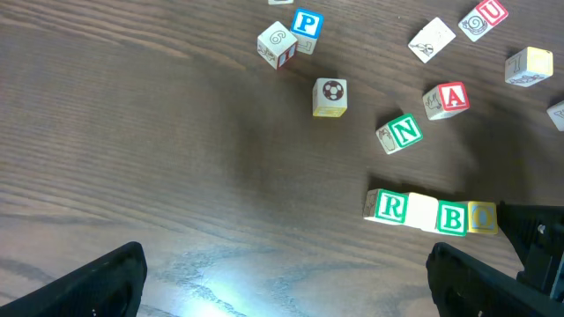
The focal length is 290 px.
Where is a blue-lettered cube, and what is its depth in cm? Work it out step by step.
Pixel: (308, 20)
Opposite edges: (291, 27), (318, 35)
Size in the image = sqrt((318 - 291)**2 + (35 - 27)**2) = 28 px
True size ~ 2.9 cm
Depth = focal length * true size / size in the image = 290 * 2.9 / 28 = 30.0 cm
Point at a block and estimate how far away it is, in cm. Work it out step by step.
Pixel: (435, 35)
Opposite edges: (422, 30), (440, 50)
Size in the image = sqrt((440 - 422)**2 + (50 - 30)**2) = 27 px
True size ~ 3.0 cm
Depth = focal length * true size / size in the image = 290 * 3.0 / 27 = 32.2 cm
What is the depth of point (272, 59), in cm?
30.1
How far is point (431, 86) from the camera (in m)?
0.328
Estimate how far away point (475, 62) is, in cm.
33.9
